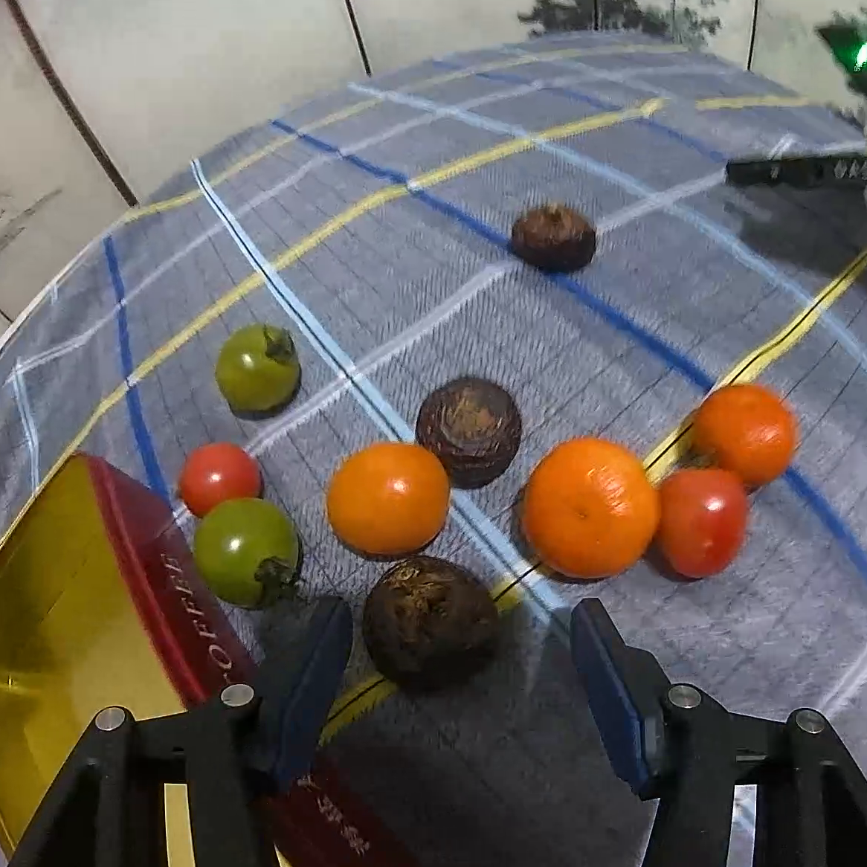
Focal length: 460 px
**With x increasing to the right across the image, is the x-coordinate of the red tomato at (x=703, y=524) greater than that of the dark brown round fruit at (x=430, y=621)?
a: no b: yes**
b

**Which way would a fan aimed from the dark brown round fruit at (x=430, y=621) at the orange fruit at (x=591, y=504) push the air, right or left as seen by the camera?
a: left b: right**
b

